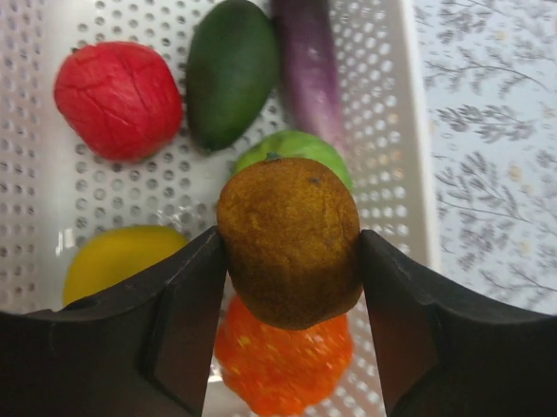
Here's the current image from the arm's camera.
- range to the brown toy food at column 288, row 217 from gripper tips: 0.025 meters
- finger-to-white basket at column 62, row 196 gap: 0.168 meters
